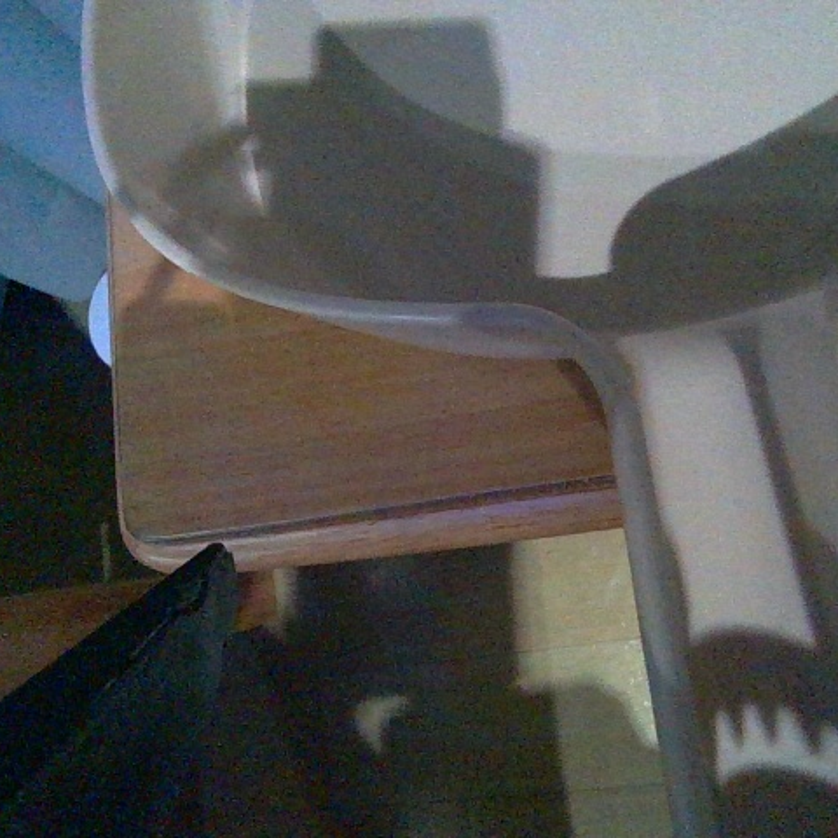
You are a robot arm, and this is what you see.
Tell me how far the end effector's fingertips are from the beige dustpan located at (590, 156).
(A) 5.1 centimetres
(B) 10.7 centimetres
(B)
